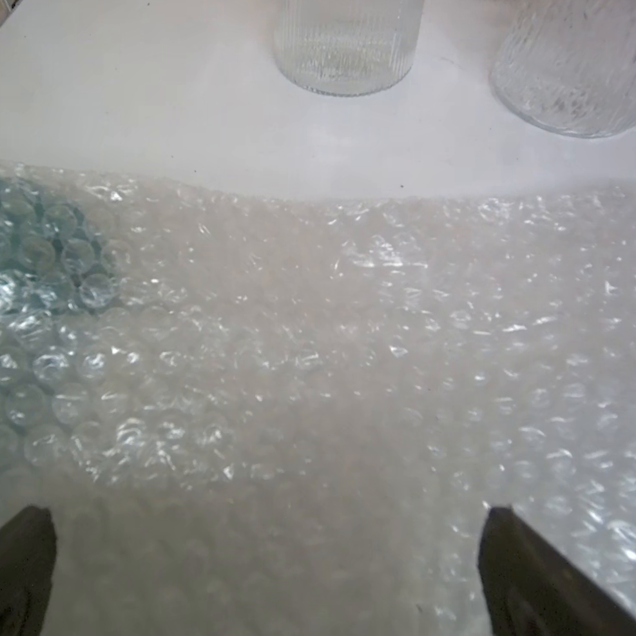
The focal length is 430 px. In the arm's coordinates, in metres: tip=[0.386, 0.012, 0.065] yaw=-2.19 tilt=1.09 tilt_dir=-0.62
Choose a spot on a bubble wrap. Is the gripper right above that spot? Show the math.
Bubble wrap: at (339, 373)
Going straight down, the gripper lands at: (266, 552)
Offset right in the picture ~ 0.028 m
Offset up in the picture ~ 0.054 m
Picture right, in the arm's axes = (cos(yaw), sin(yaw)) = (cos(-2.19), sin(-2.19)) = (-0.580, -0.814)
Picture up, in the arm's axes = (-sin(yaw), cos(yaw)) = (0.814, -0.580)
Move = offset right * picture right + offset up * picture up = 0.028 * (-0.580, -0.814) + 0.054 * (0.814, -0.580) = (0.028, -0.054) m
Target = tip + move = (0.386, 0.012) + (0.028, -0.054) = (0.414, -0.042) m
Length of the move = sqrt(0.028**2 + (-0.054)**2) = 0.061 m
Lined up (within 0.02 m)? 0.061 >= 0.02, so no
